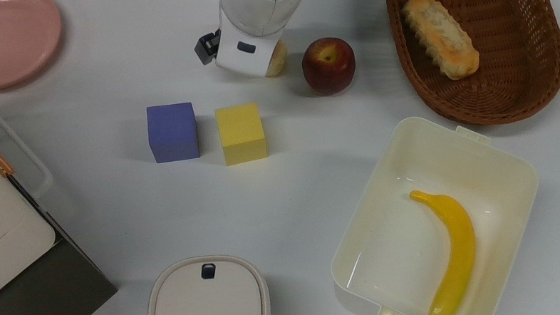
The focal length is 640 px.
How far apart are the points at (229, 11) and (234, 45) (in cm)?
4.4
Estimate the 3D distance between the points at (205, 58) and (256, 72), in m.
0.14
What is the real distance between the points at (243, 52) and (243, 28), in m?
0.03
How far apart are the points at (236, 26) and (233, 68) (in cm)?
5.1
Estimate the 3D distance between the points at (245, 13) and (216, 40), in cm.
18.1
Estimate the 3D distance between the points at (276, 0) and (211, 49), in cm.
23.4
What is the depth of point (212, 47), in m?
0.85
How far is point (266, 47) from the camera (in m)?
0.76
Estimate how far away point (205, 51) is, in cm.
86.0
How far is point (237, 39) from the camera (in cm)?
75.6
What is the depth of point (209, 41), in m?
0.85
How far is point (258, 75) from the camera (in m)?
0.77
